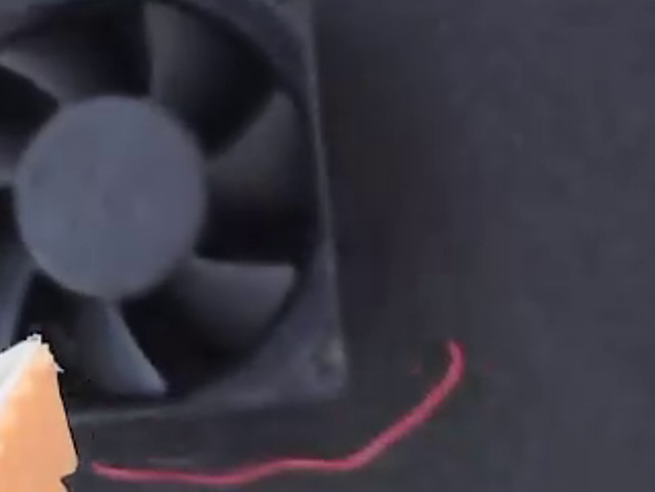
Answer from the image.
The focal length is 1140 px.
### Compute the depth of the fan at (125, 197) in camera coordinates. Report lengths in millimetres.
approx. 234 millimetres

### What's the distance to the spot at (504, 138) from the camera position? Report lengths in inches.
approx. 10.3 inches

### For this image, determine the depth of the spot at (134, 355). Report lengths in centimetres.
approx. 23.4 centimetres

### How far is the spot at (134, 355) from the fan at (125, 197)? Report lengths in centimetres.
approx. 3.3 centimetres

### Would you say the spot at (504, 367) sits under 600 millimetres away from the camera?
yes

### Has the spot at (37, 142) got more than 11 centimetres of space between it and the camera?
yes

